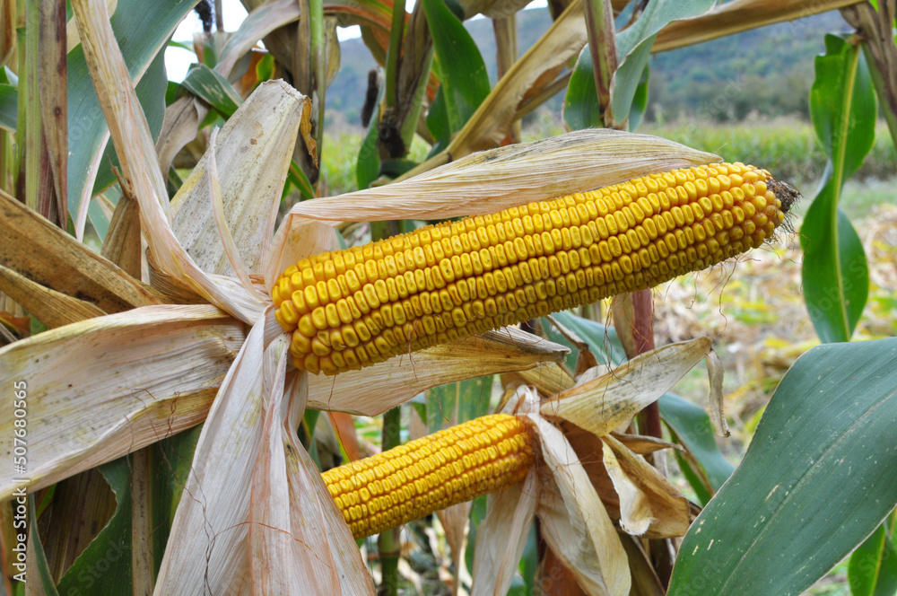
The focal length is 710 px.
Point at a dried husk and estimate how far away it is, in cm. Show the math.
Position in the image: (429, 372)
Edge pixels: (309, 400), (563, 346)
Size in the image = sqrt((563 - 309)^2 + (400 - 346)^2) = 260 px
Actual size ≈ 11.8 cm
Depth = focal length * actual size / size in the image = 710 * 11.8 / 260 = 32.2 cm
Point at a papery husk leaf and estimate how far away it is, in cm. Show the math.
Position in the image: (487, 186)
Edge pixels: (279, 232), (717, 157)
Size in the image = sqrt((717 - 279)^2 + (232 - 157)^2) = 444 px
Actual size ≈ 17.1 cm
Depth = focal length * actual size / size in the image = 710 * 17.1 / 444 = 27.3 cm
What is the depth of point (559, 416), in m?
0.354
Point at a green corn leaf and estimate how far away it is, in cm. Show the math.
Position in the image: (824, 215)
Edge pixels: (832, 339), (843, 40)
Size in the image = sqrt((843 - 832)^2 + (339 - 40)^2) = 299 px
Actual size ≈ 22.0 cm
Depth = focal length * actual size / size in the image = 710 * 22.0 / 299 = 52.2 cm
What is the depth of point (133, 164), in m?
0.254
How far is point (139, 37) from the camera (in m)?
0.321
